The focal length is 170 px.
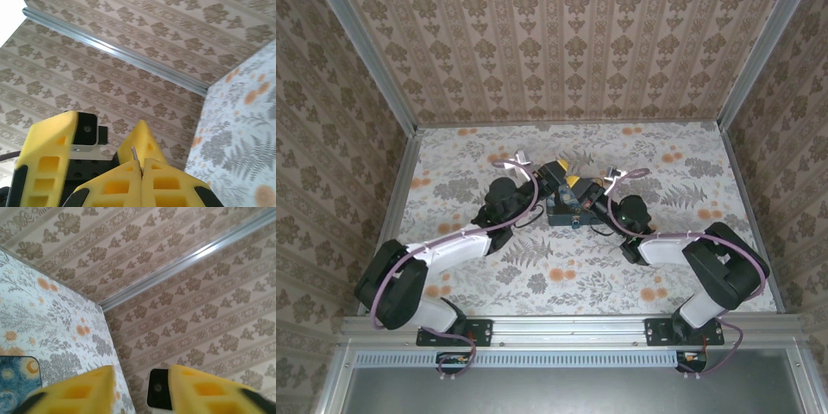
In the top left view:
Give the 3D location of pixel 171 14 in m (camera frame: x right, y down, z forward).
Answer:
(0.105, -0.285, 0.539)

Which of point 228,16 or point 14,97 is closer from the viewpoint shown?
point 228,16

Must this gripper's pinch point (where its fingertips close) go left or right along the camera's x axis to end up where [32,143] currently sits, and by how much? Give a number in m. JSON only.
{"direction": "left", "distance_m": 0.062}

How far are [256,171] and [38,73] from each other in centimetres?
84.9

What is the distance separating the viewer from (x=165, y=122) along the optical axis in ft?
2.492

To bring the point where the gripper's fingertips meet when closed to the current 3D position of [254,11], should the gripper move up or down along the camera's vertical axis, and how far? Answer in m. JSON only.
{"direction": "up", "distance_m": 0.273}

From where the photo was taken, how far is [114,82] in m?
0.786

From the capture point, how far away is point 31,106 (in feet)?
2.326

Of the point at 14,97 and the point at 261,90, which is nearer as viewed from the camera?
the point at 261,90

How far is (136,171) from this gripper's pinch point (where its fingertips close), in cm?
1.8

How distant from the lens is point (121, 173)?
0.075 m

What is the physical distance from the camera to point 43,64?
0.771 metres

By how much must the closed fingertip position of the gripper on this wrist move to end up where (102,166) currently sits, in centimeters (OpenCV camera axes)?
(-3.8, 2.8, 7.4)

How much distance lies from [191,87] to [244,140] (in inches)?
18.04

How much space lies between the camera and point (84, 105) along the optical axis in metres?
0.739

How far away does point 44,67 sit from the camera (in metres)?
0.767

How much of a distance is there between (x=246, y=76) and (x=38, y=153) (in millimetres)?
545

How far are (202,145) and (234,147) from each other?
0.162 metres

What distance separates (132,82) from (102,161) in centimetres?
64.6

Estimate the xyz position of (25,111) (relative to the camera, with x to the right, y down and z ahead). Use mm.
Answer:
(-477, 34, 699)

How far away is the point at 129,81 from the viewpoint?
797mm

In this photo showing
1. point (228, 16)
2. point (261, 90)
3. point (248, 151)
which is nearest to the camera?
point (248, 151)

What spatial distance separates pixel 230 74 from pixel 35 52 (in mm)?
847

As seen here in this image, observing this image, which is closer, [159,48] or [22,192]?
[22,192]

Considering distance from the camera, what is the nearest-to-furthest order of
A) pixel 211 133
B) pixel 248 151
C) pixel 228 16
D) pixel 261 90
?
1. pixel 248 151
2. pixel 261 90
3. pixel 228 16
4. pixel 211 133

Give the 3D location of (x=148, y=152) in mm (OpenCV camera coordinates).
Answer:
(6, 33, 114)

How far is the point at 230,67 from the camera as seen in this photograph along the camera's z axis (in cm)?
64.0
